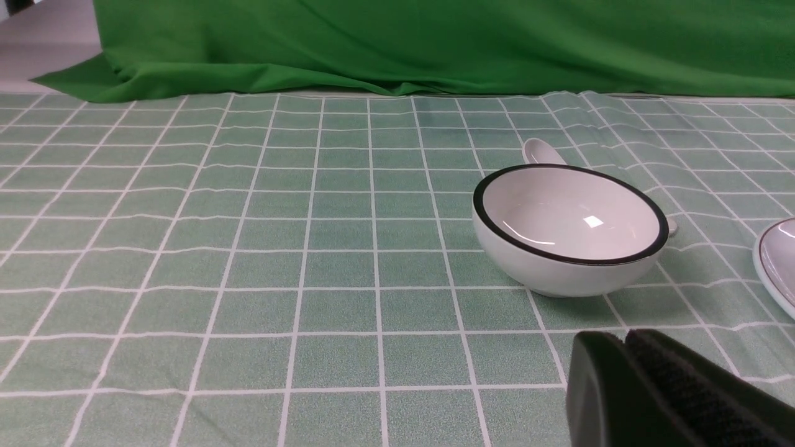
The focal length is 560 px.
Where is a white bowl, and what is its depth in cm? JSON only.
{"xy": [568, 226], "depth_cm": 36.8}
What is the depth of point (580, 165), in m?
0.496
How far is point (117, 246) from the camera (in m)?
0.375
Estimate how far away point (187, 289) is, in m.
0.343
